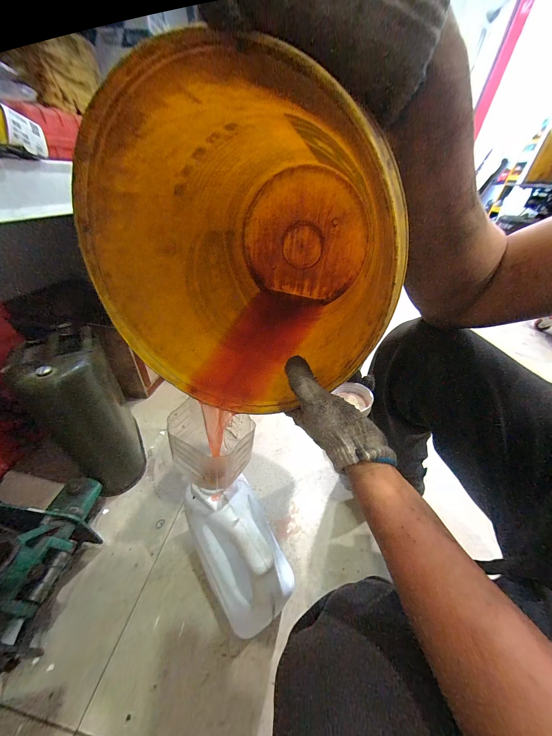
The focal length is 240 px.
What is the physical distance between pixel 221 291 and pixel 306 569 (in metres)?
0.595

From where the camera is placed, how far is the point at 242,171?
0.381m

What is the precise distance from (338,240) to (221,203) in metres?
0.236

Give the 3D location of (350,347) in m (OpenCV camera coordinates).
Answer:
(0.081, -0.022, 0.264)

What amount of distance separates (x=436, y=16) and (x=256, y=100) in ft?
0.473

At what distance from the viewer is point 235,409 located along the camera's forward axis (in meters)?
0.303

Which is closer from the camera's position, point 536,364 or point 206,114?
point 206,114

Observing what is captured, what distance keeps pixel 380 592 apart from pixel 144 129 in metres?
0.481

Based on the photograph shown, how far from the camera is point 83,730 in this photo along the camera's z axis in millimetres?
353

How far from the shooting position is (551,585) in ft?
0.810

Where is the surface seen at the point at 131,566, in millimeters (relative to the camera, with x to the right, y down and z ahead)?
(-293, 404, 497)

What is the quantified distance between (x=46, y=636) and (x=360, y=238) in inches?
36.02

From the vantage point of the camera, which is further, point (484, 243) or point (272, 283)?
point (272, 283)

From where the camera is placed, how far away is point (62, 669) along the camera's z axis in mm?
395

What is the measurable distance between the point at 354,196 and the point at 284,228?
14.7 centimetres

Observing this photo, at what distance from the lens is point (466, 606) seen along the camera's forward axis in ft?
0.495

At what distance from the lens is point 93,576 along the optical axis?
482mm

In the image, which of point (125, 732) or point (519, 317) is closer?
point (519, 317)

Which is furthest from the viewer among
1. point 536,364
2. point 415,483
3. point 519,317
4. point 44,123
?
point 536,364

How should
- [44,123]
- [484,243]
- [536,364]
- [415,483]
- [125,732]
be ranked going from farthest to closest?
1. [536,364]
2. [415,483]
3. [125,732]
4. [44,123]
5. [484,243]

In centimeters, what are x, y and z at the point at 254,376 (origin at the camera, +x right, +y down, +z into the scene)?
(-3.1, 1.2, 35.9)

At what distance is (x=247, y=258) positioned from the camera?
55.8 centimetres

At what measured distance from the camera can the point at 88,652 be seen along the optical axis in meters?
0.407
